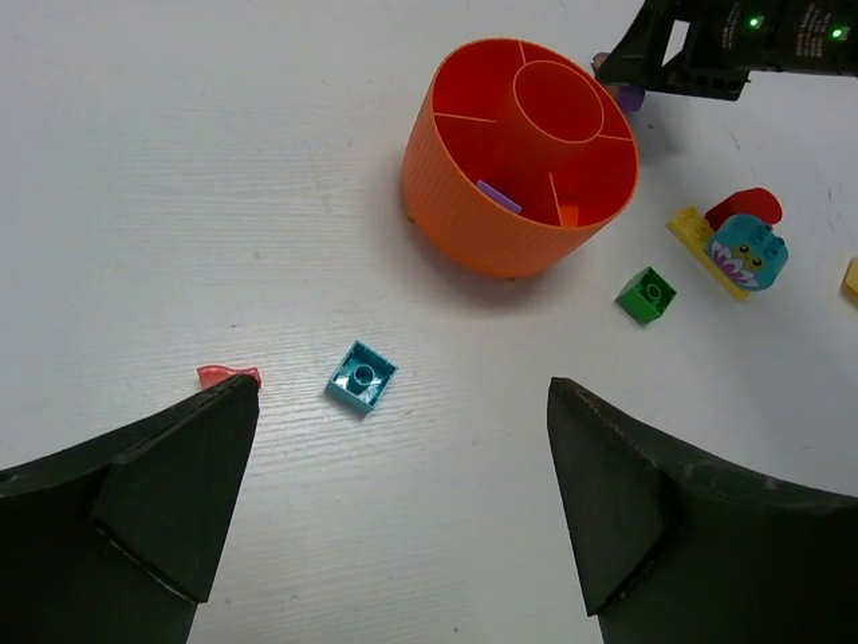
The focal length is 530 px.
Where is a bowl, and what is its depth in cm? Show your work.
Location: (468, 201)
Endpoints: (416, 122), (626, 206)
Size in pixels = sqrt((626 - 416)^2 + (206 - 122)^2) = 226 px
Actual size: about 14.6 cm
Distance = focal length * actual size / size in pixels = 530 * 14.6 / 226 = 34.2 cm
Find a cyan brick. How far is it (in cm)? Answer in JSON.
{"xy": [361, 374], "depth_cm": 33.5}
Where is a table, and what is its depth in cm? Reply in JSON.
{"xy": [201, 161], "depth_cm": 36.2}
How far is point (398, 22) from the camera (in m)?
0.464
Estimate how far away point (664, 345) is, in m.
0.429
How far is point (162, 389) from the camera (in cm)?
30.5
